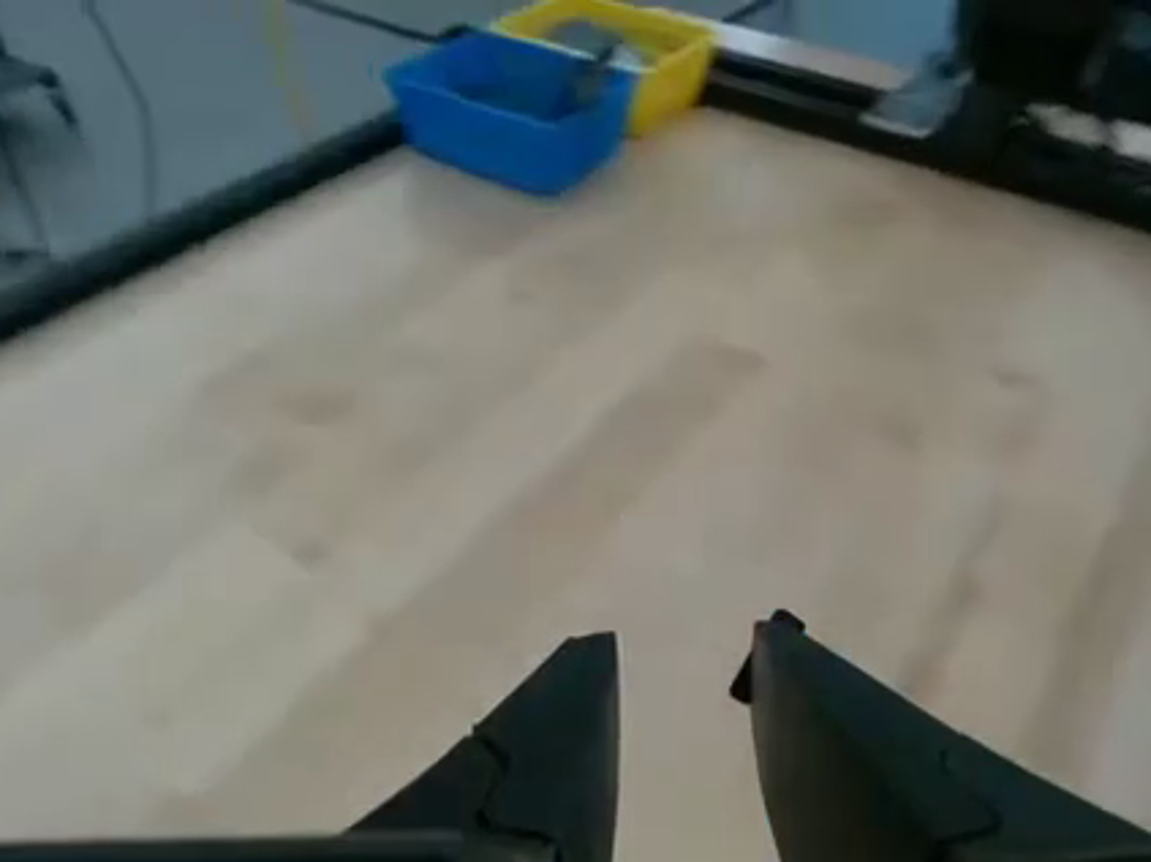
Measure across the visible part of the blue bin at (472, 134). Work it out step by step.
True span ≈ 17.1 cm
Edge pixels: (387, 74), (619, 143)
Apparent span = √((619 − 387)² + (143 − 74)²) = 242 px
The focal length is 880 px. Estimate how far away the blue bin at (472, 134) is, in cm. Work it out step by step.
Depth = focal length × true span / apparent span = 880 × 17.1 / 242 = 62.2 cm
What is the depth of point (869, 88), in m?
0.705
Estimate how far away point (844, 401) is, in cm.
46.3
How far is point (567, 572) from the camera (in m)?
0.381
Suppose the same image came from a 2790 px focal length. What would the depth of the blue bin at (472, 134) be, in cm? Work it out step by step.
Depth = focal length × true span / apparent span = 2790 × 17.1 / 242 = 197.1 cm
